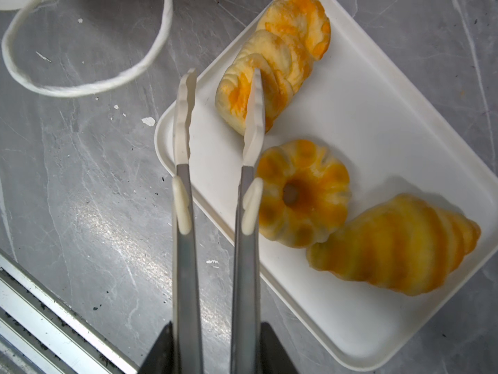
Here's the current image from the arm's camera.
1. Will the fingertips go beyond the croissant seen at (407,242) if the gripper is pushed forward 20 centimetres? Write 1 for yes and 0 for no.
1
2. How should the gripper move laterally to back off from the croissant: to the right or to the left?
Left.
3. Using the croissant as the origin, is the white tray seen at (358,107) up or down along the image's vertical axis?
Up.
